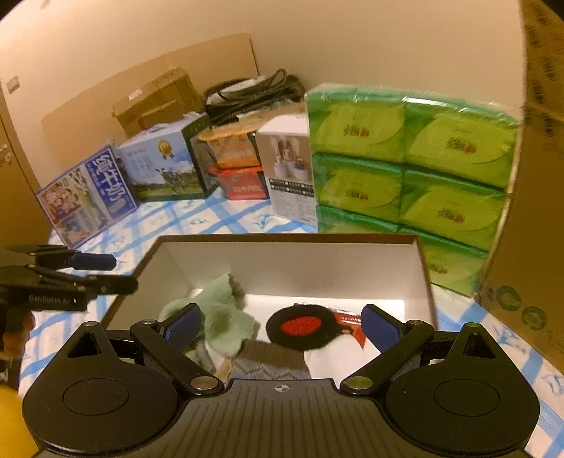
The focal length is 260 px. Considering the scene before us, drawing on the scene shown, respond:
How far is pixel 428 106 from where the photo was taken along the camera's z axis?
22.0 centimetres

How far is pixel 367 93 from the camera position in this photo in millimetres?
262

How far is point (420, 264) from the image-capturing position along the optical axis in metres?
0.238

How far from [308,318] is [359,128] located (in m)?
0.245

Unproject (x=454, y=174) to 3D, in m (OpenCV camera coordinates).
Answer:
(0.192, -0.077, 0.240)

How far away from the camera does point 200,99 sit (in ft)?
3.909

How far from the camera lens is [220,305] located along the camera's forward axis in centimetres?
31.6

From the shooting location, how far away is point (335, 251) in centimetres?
29.5

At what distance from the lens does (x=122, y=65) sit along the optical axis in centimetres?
100.7

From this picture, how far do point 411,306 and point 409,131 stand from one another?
0.198 metres

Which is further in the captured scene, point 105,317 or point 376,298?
point 376,298

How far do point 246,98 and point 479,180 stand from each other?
1098mm

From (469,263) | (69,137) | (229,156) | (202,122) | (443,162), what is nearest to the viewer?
(443,162)

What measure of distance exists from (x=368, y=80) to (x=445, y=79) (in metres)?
0.331

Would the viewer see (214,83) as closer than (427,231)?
No

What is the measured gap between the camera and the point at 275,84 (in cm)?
111.5

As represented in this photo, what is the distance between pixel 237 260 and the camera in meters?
0.344

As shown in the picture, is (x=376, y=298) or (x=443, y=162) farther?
(x=376, y=298)

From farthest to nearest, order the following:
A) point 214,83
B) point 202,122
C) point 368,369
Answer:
1. point 214,83
2. point 202,122
3. point 368,369

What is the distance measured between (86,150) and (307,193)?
4.479 ft

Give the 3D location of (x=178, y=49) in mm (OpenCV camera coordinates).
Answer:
(-591, -1109, 1118)

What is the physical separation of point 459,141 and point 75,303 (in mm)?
383

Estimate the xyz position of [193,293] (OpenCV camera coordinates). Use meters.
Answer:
(-0.145, 0.083, 0.411)
